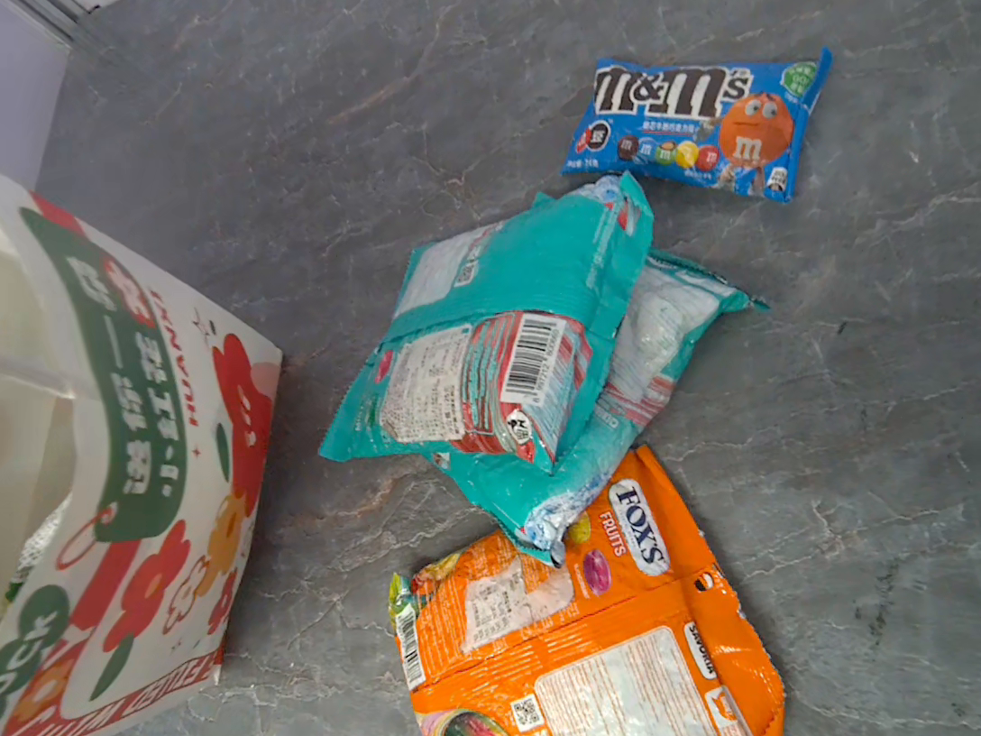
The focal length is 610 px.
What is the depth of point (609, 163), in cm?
30.7
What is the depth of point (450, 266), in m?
0.299
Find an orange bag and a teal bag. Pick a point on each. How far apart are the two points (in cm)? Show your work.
Orange bag: pixel (593, 678), depth: about 24.8 cm
Teal bag: pixel (485, 374), depth: about 24.5 cm
Difference in the image plane: about 12.4 cm
Depth difference = 24.8 - 24.5 = 0.3 cm
Straight-line distance = sqrt(difference in the image plane^2 + depth difference^2) = sqrt(12.4^2 + 0.3^2) = 12.4 cm
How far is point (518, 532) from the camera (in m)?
0.276
